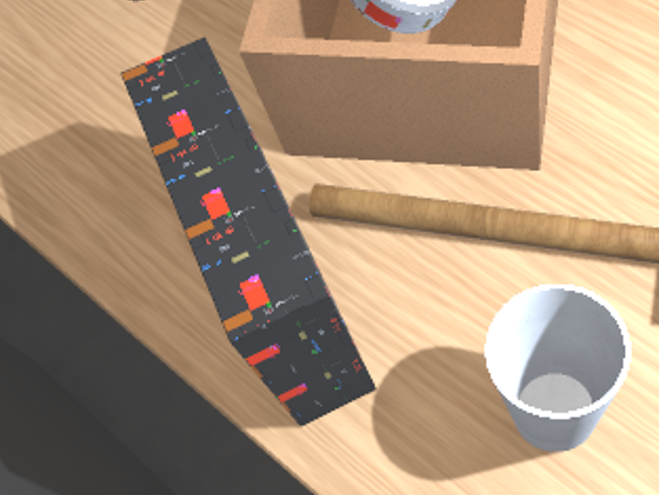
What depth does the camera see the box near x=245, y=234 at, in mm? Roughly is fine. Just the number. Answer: 498
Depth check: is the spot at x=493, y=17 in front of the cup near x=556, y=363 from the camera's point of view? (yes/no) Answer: No
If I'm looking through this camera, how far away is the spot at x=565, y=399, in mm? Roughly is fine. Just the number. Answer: 560
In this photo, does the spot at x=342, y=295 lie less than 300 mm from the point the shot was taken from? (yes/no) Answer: No
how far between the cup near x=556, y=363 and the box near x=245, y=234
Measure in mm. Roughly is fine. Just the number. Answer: 219
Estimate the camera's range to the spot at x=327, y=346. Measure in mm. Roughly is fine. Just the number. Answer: 516
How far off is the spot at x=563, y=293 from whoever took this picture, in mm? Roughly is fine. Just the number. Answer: 489
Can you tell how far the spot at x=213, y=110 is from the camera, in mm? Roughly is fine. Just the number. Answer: 545
